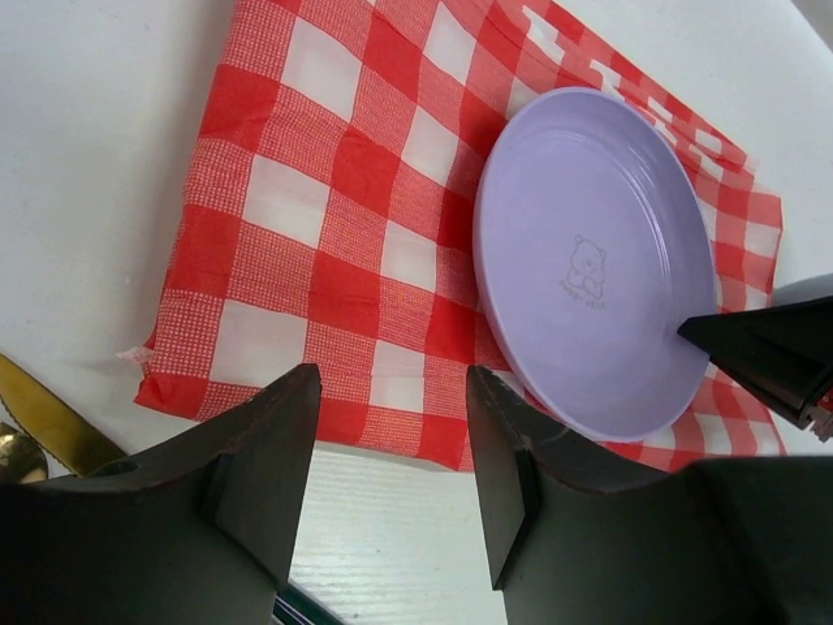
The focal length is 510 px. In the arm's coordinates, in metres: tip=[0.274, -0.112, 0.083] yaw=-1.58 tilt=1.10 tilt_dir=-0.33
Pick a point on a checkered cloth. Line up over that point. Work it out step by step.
Checkered cloth: at (357, 113)
Spot straight below the gripper: (335, 376)
Offset right in the image ≈ 0.008 m
Offset up in the image ≈ 0.105 m
Image right, in the arm's axes = (cos(yaw), sin(yaw)) = (cos(-1.58), sin(-1.58)) = (-0.009, -1.000)
Image up, in the arm's axes = (-sin(yaw), cos(yaw)) = (1.000, -0.009)
Move = offset right * image right + offset up * image up = 0.008 * (-0.009, -1.000) + 0.105 * (1.000, -0.009) = (0.105, -0.009) m
Goal = tip + move = (0.274, -0.112) + (0.105, -0.009) = (0.379, -0.121) m
Distance to move = sqrt(0.105^2 + (-0.009)^2) = 0.105 m
Already lined up (within 0.02 m)? 0.105 >= 0.02, so no
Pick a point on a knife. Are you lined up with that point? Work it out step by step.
Knife: at (44, 417)
Spot straight below the gripper: (335, 376)
Offset right in the image ≈ -0.090 m
Offset up in the image ≈ -0.013 m
Image right, in the arm's axes = (cos(yaw), sin(yaw)) = (cos(-1.58), sin(-1.58)) = (-0.009, -1.000)
Image up, in the arm's axes = (-sin(yaw), cos(yaw)) = (1.000, -0.009)
Move = offset right * image right + offset up * image up = -0.090 * (-0.009, -1.000) + (-0.013) * (1.000, -0.009) = (-0.012, 0.090) m
Goal = tip + move = (0.274, -0.112) + (-0.012, 0.090) = (0.262, -0.022) m
Distance to move = sqrt((-0.012)^2 + 0.090^2) = 0.091 m
Lined up (within 0.02 m)? 0.091 >= 0.02, so no
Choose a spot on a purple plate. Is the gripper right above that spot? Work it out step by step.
Purple plate: at (594, 263)
Spot straight below the gripper: (335, 376)
Offset right in the image ≈ 0.175 m
Offset up in the image ≈ 0.067 m
Image right, in the arm's axes = (cos(yaw), sin(yaw)) = (cos(-1.58), sin(-1.58)) = (-0.009, -1.000)
Image up, in the arm's axes = (-sin(yaw), cos(yaw)) = (1.000, -0.009)
Move = offset right * image right + offset up * image up = 0.175 * (-0.009, -1.000) + 0.067 * (1.000, -0.009) = (0.065, -0.176) m
Goal = tip + move = (0.274, -0.112) + (0.065, -0.176) = (0.339, -0.288) m
Distance to move = sqrt(0.065^2 + (-0.176)^2) = 0.188 m
Lined up (within 0.02 m)? 0.188 >= 0.02, so no
